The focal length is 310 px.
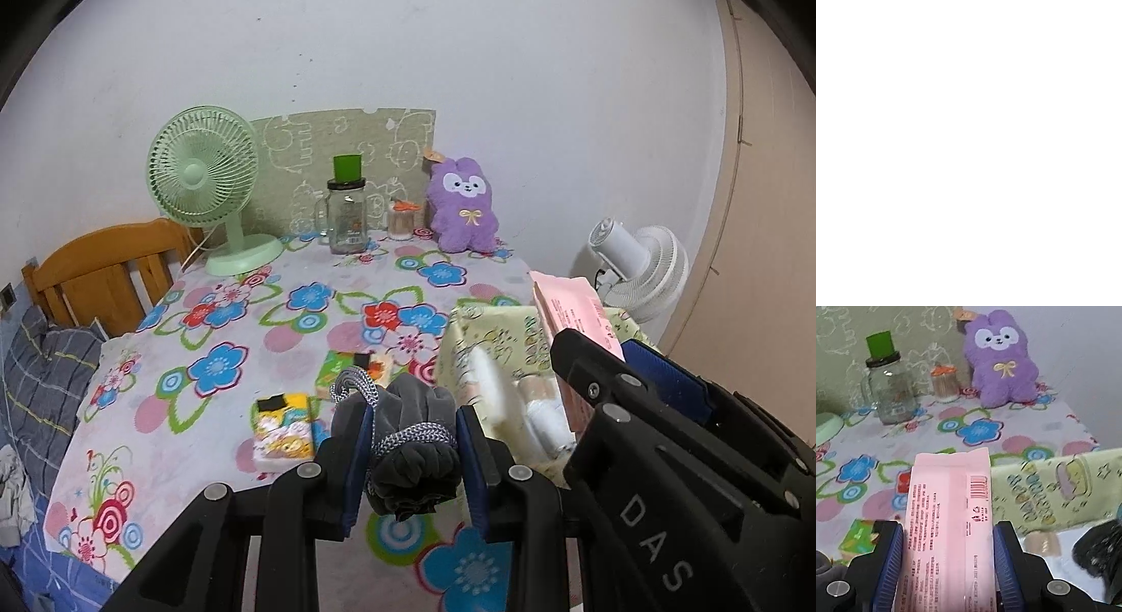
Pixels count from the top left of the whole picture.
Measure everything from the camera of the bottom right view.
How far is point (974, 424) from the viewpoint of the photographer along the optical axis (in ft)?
1.86

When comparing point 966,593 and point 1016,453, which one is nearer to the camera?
point 966,593

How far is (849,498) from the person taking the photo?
433 millimetres

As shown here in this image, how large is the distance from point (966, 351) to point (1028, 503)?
0.45 metres

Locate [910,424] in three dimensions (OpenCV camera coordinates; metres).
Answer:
(-0.119, -0.071, 0.613)

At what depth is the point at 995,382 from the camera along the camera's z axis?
59.1 cm

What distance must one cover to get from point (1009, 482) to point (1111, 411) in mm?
677

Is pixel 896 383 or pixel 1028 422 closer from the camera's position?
pixel 1028 422

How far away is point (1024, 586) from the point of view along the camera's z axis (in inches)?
3.24

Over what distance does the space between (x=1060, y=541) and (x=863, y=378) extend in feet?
2.03

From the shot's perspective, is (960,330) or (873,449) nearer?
(873,449)

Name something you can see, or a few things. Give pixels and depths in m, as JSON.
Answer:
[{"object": "pink soft pack", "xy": [950, 535], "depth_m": 0.124}]

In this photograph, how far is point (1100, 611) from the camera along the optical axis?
74 mm

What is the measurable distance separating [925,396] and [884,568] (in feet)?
2.22

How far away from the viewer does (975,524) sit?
0.415ft

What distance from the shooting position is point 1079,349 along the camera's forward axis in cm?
71.0

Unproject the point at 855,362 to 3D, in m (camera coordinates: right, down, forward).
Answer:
(-0.279, -0.239, 0.689)

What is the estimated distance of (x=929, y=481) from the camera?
0.471ft
